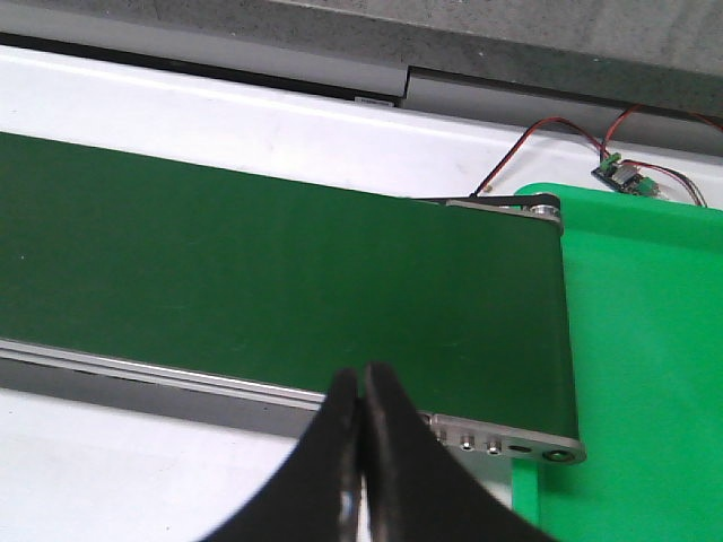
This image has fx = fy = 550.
Estimate the distance from the camera to the spot at column 44, row 101. (Unit: inches) Number only.
Answer:
19.7
the depth at the spot at column 652, row 27, in inches? Number only.
Answer:
19.1
Is the spot at column 19, row 23 less than 35 in out from the lens?
Answer:
yes
From this vantage point, how far off is the spot at column 528, row 79, in inches? Number only.
Answer:
18.8
Report the depth value at the spot at column 242, row 396. (Unit: inches) Number only.
Answer:
11.4
Find the distance between the spot at column 61, row 143 and the camera. (Unit: inches) Number only.
Answer:
14.8
Determine the distance from the spot at column 44, row 101 to the spot at column 594, row 408. (Unit: inches) Number only.
Answer:
20.1
